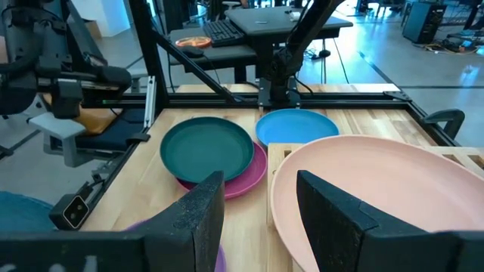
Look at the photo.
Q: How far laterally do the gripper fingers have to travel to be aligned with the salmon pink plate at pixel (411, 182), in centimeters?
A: Should be 16.6 cm right.
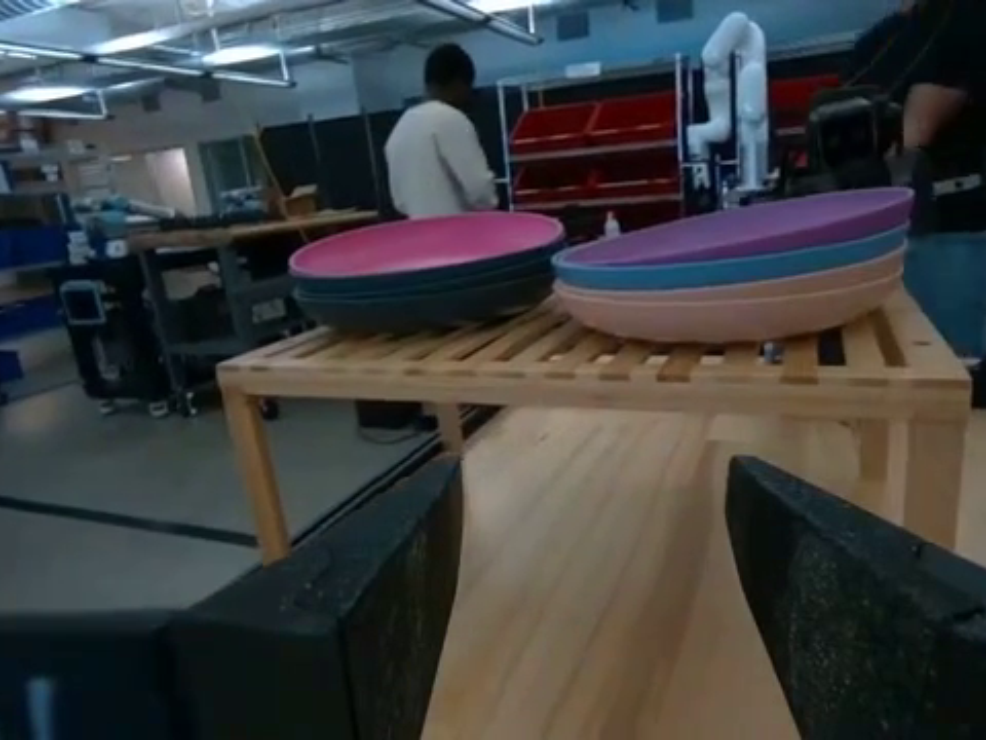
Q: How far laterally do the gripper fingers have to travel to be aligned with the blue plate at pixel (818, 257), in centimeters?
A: Should be 11.4 cm right.
